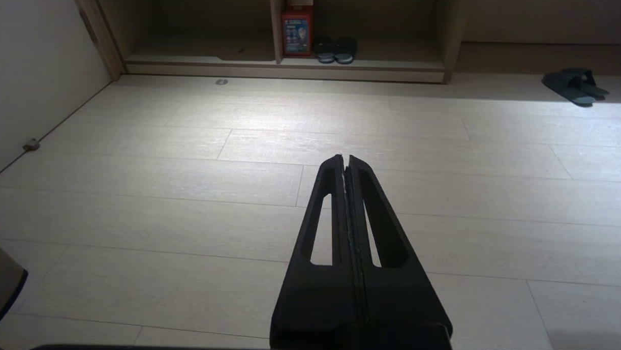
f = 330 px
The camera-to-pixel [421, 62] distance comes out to 159 centimeters.
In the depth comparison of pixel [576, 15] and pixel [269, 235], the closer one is pixel [269, 235].
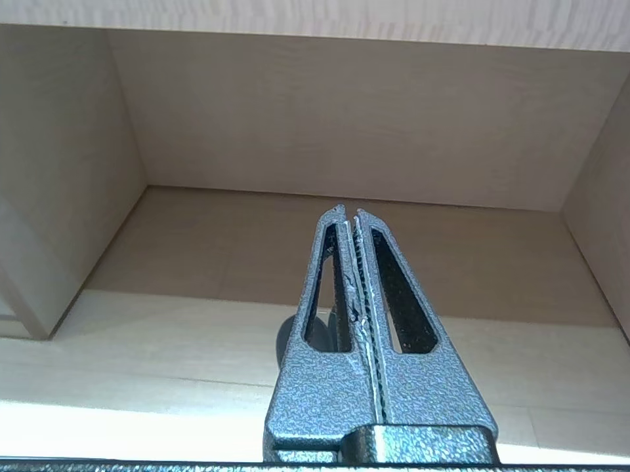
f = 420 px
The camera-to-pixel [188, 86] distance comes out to 102 centimeters.
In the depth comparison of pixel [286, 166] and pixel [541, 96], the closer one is pixel [541, 96].
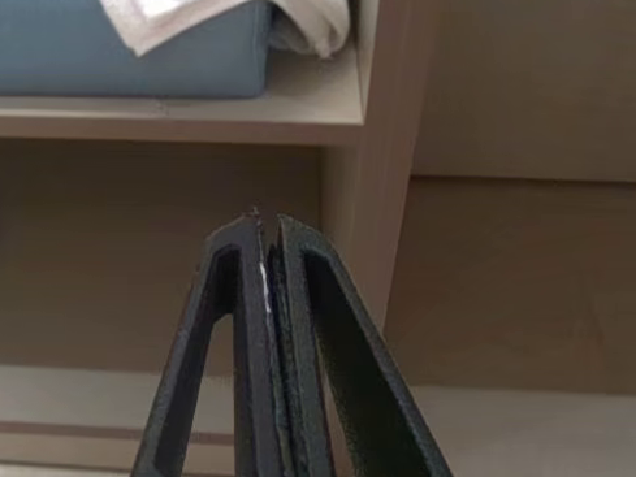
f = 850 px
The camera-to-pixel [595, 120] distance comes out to 121 centimeters.
